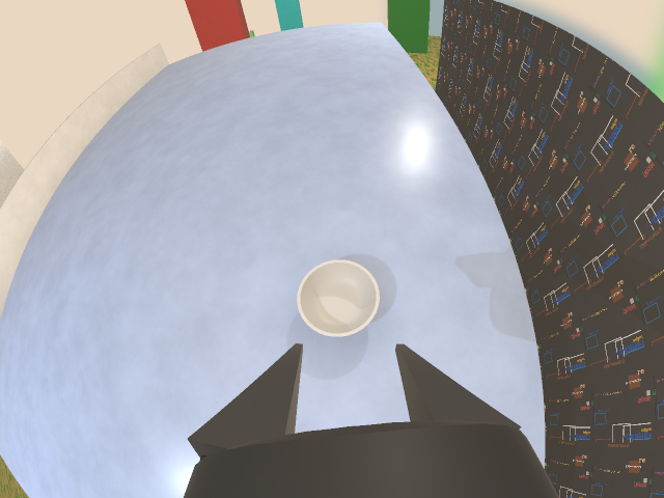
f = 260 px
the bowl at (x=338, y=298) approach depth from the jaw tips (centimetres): 13.4
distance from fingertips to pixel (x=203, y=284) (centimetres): 22.9
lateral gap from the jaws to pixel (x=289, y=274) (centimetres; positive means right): -5.1
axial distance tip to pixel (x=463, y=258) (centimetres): 15.5
